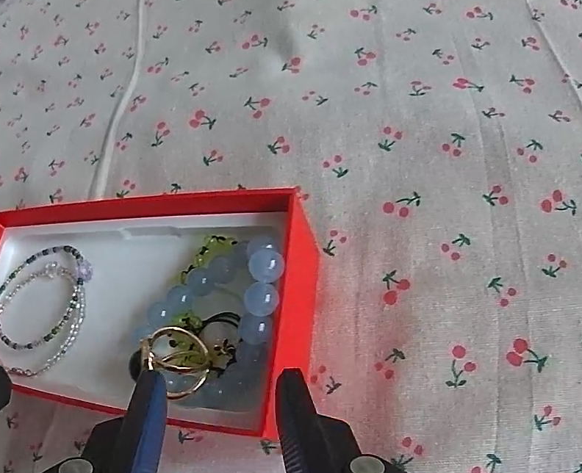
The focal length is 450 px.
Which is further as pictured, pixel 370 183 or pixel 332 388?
pixel 370 183

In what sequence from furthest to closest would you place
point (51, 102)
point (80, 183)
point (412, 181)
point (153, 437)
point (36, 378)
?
point (51, 102) > point (80, 183) > point (412, 181) > point (36, 378) > point (153, 437)

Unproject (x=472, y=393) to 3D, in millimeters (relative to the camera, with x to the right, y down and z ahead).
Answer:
(76, 62, 167)

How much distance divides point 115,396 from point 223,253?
7.7 cm

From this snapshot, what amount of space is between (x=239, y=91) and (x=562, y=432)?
252 mm

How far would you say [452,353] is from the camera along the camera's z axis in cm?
17.8

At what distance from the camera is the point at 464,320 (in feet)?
0.60

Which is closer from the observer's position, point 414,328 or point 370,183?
point 414,328

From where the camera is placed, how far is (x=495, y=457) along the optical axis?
0.15 meters

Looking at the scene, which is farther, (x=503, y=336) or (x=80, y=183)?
(x=80, y=183)

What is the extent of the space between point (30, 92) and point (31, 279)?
24.3cm

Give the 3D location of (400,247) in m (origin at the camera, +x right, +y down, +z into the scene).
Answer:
(0.052, 0.005, 0.210)

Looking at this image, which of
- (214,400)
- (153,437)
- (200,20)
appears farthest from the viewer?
(200,20)

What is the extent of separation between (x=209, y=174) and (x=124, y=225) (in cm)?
6.8

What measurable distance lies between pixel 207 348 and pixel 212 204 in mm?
60

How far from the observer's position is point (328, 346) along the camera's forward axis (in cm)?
20.0

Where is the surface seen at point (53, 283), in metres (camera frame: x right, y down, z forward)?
(-0.123, 0.023, 0.211)

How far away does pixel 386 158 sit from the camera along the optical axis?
23.0 centimetres

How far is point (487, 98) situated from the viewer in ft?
0.75

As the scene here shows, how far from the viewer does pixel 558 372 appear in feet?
0.52

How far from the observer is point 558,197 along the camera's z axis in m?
0.19

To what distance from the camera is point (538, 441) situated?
0.483ft

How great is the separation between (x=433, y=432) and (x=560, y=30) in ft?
0.85
